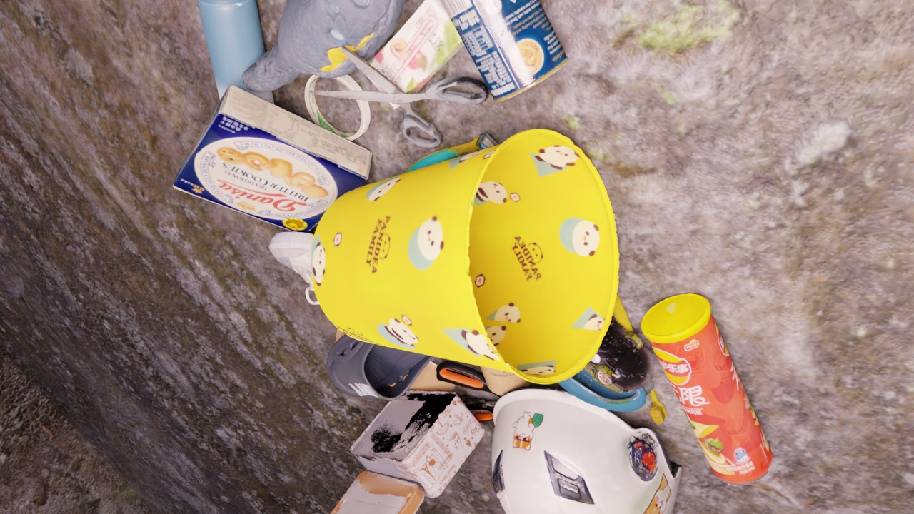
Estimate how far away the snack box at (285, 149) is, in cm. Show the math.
Edge pixels: (214, 113), (364, 183)
Actual span across the view: about 20.3 cm
Span in the image = sqrt((364 - 214)^2 + (183 - 113)^2) = 166 px
Focal length: about 660 px
Depth = focal length * actual span / span in the image = 660 * 20.3 / 166 = 80.7 cm
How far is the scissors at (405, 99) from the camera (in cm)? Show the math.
Edge pixels: (305, 101), (487, 91)
Actual span across the view: about 18.2 cm
Span in the image = sqrt((487 - 305)^2 + (101 - 91)^2) = 182 px
Depth = focal length * actual span / span in the image = 660 * 18.2 / 182 = 66.0 cm
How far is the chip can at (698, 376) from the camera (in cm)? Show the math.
Edge pixels: (665, 298), (756, 479)
Actual span across the view: about 21.7 cm
Span in the image = sqrt((756 - 665)^2 + (479 - 298)^2) = 203 px
Depth = focal length * actual span / span in the image = 660 * 21.7 / 203 = 70.6 cm
